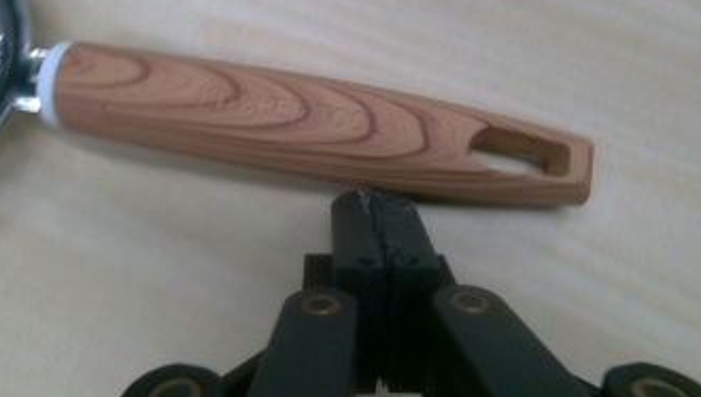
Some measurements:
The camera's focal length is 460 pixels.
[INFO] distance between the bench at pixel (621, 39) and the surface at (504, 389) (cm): 11
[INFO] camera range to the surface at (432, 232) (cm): 11
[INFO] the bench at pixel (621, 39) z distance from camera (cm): 12
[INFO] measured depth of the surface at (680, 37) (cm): 12
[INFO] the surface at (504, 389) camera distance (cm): 5
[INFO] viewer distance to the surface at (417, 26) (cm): 13
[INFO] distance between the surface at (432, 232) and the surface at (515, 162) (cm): 4
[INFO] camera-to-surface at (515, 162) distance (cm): 13
